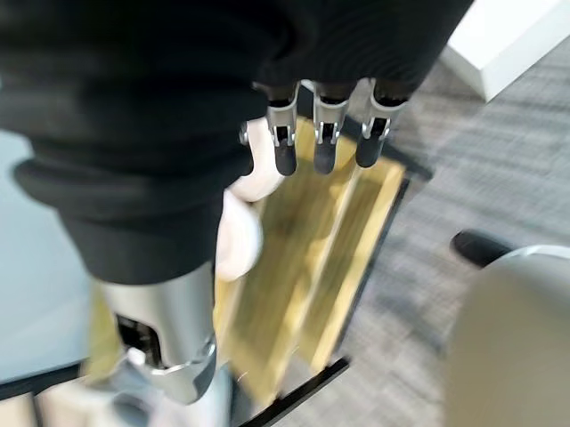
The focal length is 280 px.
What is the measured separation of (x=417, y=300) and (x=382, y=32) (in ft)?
2.11

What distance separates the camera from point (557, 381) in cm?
14.4

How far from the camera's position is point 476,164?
540 mm

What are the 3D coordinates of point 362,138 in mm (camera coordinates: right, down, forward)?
(54, -52, 167)

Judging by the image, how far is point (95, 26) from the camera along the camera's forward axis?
3.5 cm

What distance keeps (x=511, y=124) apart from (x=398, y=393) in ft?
1.93

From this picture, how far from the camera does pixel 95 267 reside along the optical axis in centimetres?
5.2

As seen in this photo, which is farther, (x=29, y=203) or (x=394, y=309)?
(x=394, y=309)

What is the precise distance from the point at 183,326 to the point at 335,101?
123 millimetres

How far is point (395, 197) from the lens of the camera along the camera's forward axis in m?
0.63

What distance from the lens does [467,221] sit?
0.55 m

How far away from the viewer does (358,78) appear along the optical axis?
0.08 meters

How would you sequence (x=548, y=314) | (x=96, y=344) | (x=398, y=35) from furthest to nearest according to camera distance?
(x=96, y=344), (x=548, y=314), (x=398, y=35)

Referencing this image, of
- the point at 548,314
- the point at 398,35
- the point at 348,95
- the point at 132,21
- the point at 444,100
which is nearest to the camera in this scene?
the point at 132,21

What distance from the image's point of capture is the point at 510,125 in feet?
1.67

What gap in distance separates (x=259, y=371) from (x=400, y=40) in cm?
55.6

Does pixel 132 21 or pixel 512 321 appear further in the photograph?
pixel 512 321

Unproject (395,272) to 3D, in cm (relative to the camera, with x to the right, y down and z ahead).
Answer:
(28.0, 10.6, 63.0)

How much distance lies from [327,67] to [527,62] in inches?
24.68

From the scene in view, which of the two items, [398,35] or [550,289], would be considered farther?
[550,289]

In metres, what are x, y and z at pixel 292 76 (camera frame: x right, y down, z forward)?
(0.005, -0.039, 0.073)

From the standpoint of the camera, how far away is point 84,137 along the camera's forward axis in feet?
0.13

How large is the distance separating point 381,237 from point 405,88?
58.9cm
